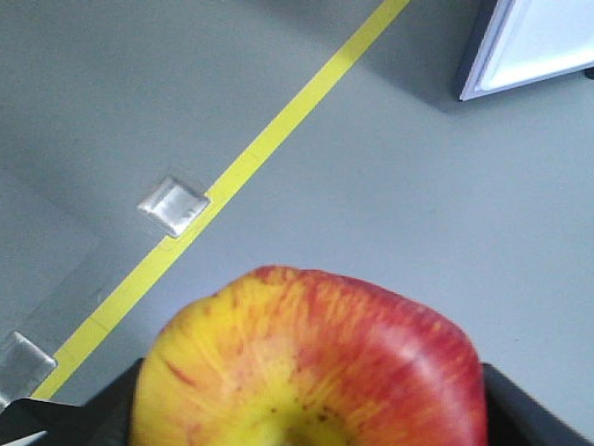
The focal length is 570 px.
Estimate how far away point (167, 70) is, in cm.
140.0
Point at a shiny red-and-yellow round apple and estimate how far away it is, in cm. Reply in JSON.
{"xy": [308, 406], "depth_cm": 9.6}
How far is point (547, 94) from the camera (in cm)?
138.3
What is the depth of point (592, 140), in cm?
132.8
